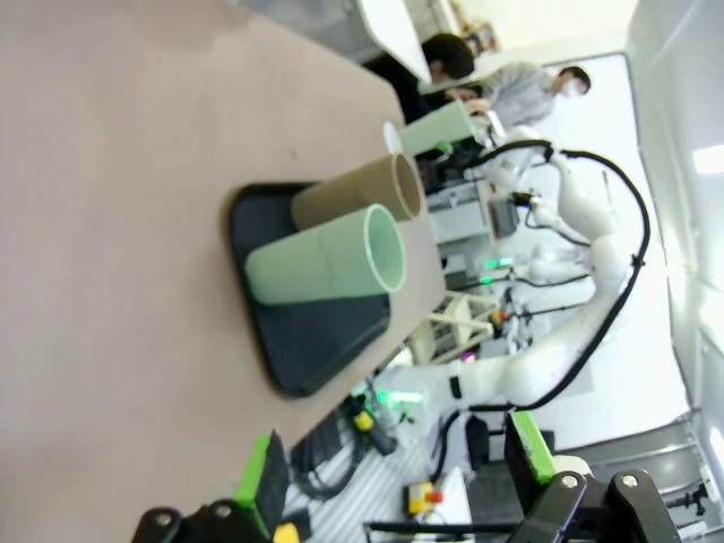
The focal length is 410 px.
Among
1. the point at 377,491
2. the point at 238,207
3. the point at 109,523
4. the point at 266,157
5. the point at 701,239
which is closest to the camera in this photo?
the point at 109,523

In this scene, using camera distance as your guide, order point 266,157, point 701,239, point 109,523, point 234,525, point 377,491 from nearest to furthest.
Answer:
point 234,525 → point 109,523 → point 266,157 → point 377,491 → point 701,239

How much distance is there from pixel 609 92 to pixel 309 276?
3.328 metres

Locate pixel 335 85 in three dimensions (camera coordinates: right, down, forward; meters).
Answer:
(-0.056, -0.371, 0.733)

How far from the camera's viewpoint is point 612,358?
9.188 ft

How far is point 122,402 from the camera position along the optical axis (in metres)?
0.285

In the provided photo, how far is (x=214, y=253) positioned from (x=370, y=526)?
0.596 m

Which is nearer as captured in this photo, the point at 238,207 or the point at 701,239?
the point at 238,207

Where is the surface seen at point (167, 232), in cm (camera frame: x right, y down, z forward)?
(-18.6, -4.4, 35.9)

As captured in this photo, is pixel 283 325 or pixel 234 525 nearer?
pixel 234 525

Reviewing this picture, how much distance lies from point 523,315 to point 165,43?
103.18 inches

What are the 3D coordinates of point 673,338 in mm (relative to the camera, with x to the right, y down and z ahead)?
(2760, 534, 2930)

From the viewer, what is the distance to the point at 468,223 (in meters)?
2.868

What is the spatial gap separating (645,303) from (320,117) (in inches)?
125.31

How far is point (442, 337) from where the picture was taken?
232.5cm

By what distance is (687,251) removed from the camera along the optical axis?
2761 millimetres

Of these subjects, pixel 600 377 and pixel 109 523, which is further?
pixel 600 377

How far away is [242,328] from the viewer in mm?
429

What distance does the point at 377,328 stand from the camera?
684mm

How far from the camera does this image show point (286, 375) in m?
0.474

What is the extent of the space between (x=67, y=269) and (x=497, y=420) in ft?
10.851

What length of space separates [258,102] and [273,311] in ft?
0.925

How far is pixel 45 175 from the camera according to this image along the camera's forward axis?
248 mm
